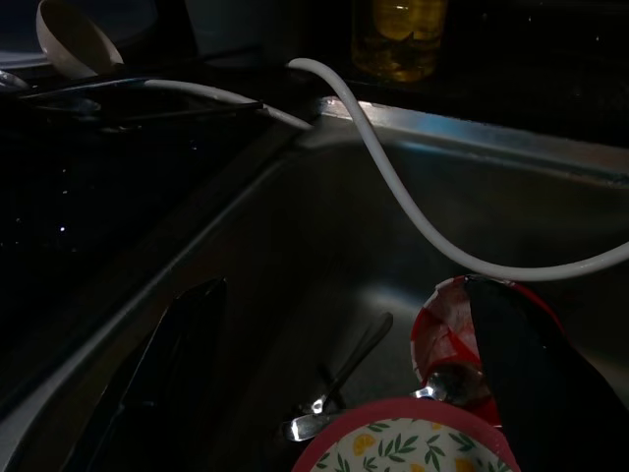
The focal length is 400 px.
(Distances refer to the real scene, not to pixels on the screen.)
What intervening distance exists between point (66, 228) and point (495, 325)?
0.212 metres

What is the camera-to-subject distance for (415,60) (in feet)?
1.089

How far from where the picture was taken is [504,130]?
0.304 metres

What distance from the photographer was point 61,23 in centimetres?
32.3

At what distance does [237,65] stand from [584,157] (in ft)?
0.937

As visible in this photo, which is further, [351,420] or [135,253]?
[351,420]

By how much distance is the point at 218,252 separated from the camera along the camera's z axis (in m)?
0.264

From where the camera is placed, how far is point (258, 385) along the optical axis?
0.345 m

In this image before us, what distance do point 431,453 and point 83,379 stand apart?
10.39 inches

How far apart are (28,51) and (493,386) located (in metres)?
0.481

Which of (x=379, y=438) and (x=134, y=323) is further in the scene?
(x=379, y=438)

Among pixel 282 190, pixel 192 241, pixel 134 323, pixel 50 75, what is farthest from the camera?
pixel 50 75

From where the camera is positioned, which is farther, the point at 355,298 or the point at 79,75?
the point at 355,298

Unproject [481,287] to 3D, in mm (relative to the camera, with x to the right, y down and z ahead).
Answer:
(42, 14, 97)

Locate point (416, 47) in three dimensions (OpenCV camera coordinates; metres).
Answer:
(0.086, -0.153, 0.327)

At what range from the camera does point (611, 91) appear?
30.2cm

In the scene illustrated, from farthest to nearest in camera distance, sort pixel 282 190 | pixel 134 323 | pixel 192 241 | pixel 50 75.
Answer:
pixel 50 75 > pixel 282 190 > pixel 192 241 > pixel 134 323

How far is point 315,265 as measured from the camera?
1.274 feet

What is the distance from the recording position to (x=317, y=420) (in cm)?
34.2

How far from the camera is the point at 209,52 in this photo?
1.170ft

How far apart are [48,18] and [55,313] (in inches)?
10.24

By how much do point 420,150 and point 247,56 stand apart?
0.170m

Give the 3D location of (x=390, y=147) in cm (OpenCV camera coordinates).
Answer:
(6.5, -7.0, 33.2)
